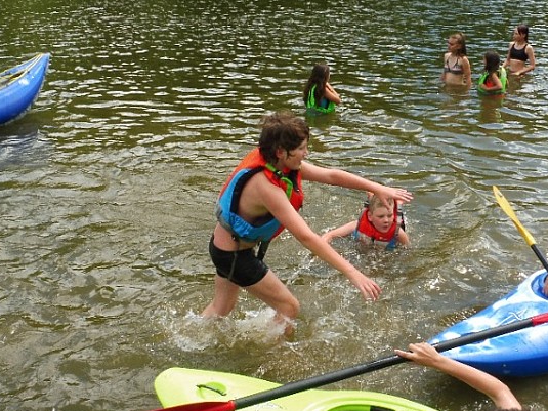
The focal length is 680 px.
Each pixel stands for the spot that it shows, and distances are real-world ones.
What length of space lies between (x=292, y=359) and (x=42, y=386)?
152cm

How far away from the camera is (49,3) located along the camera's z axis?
1865 cm

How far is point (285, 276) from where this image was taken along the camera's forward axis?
530cm

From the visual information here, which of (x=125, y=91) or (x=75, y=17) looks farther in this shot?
(x=75, y=17)

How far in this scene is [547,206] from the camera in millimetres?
6311

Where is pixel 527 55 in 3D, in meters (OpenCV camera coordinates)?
(3.91, -2.31, 10.43)

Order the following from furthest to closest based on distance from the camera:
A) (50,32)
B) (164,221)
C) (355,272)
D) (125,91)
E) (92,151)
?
1. (50,32)
2. (125,91)
3. (92,151)
4. (164,221)
5. (355,272)

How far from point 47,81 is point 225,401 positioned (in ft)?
28.5

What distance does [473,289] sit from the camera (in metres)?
5.07

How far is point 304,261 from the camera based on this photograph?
5.50m

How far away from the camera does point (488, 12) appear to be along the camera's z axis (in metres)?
16.5

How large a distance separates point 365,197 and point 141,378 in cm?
322

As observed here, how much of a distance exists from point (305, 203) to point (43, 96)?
17.5 ft

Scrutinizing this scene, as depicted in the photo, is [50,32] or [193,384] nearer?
[193,384]

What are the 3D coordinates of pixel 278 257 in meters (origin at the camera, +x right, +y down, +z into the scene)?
(0.04, 0.43, 5.56)

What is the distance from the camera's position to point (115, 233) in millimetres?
6023

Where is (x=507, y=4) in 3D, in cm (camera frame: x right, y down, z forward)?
(608, -521, 1763)

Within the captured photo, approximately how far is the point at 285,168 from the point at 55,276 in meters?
2.45

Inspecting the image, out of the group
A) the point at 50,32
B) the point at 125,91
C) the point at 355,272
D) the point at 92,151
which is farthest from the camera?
the point at 50,32

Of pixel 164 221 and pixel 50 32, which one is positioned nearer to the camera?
pixel 164 221

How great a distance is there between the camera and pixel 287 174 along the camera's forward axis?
3867 millimetres

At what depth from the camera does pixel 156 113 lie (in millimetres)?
9287

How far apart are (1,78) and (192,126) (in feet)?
9.20
